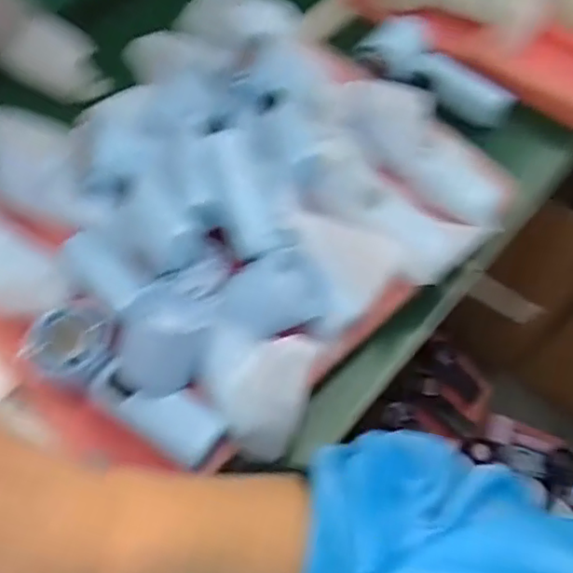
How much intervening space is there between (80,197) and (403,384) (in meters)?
0.753

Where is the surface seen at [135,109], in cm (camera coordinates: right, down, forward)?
(-12.6, -14.8, 50.8)

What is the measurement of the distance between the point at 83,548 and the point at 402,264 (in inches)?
11.76

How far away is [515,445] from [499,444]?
1.83 inches

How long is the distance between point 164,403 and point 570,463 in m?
0.919

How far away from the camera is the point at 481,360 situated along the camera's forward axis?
53.82 inches

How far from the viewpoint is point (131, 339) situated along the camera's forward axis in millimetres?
415

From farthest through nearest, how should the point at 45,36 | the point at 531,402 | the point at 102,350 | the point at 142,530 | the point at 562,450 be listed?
1. the point at 531,402
2. the point at 562,450
3. the point at 45,36
4. the point at 102,350
5. the point at 142,530

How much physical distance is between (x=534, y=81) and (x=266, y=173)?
342 mm

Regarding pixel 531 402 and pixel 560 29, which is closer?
pixel 560 29

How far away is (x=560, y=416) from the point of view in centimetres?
125.5

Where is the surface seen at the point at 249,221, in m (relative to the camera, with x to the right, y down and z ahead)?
(-0.028, -0.049, 0.452)

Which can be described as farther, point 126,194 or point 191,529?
point 126,194

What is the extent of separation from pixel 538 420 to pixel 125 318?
43.88 inches

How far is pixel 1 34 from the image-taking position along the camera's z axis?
60.4 cm

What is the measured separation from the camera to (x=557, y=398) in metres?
1.248

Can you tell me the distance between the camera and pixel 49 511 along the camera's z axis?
0.247m

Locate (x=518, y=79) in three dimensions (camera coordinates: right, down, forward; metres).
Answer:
(0.244, -0.218, 0.641)

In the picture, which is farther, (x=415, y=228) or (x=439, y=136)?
(x=439, y=136)

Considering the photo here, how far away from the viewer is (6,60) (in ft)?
1.980

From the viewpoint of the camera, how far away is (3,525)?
0.239 metres

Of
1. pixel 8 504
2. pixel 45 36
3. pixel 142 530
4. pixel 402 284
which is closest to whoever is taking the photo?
pixel 8 504

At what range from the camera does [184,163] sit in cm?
47.1
